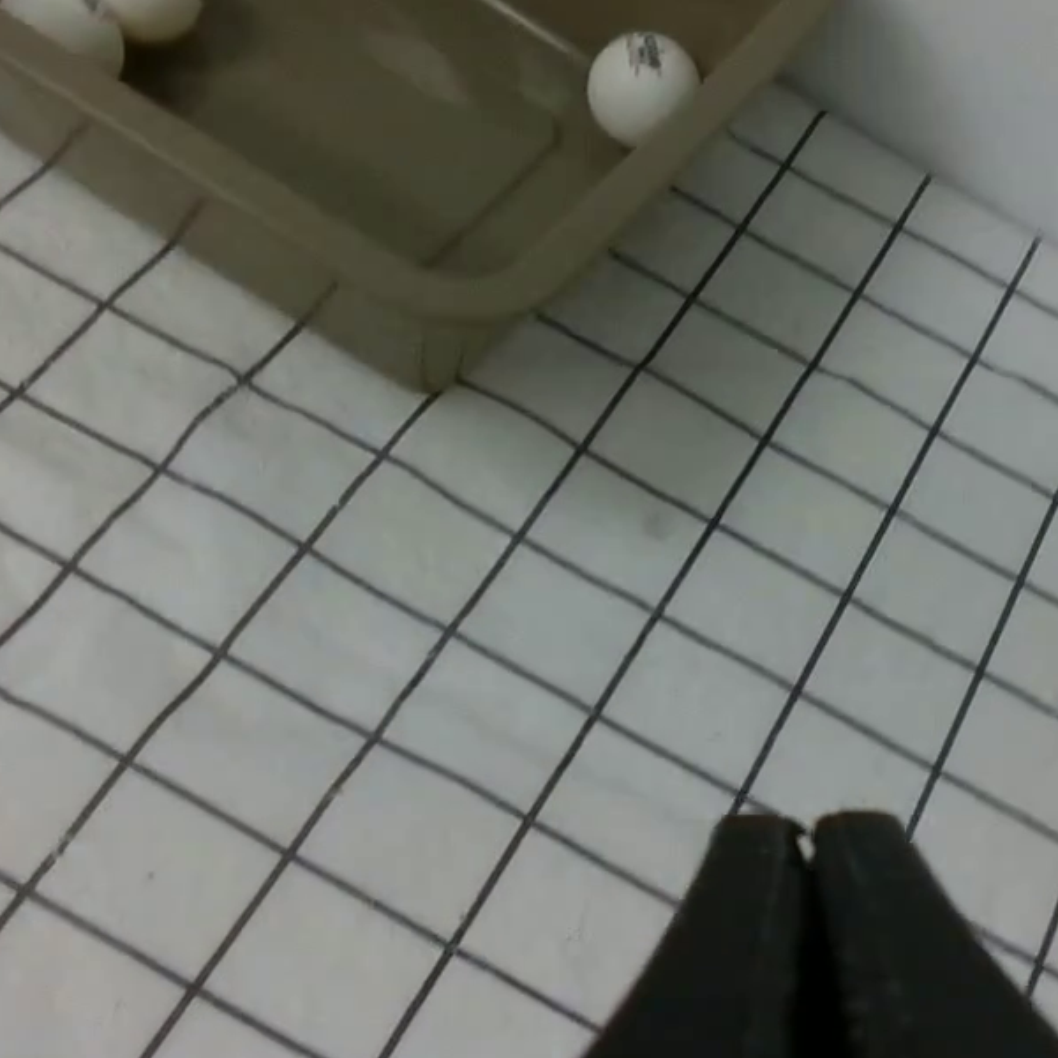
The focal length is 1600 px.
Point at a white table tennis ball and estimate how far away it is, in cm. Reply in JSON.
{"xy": [639, 73], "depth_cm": 55.1}
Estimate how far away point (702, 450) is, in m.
0.517
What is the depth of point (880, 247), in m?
0.587
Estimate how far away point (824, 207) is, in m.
0.590
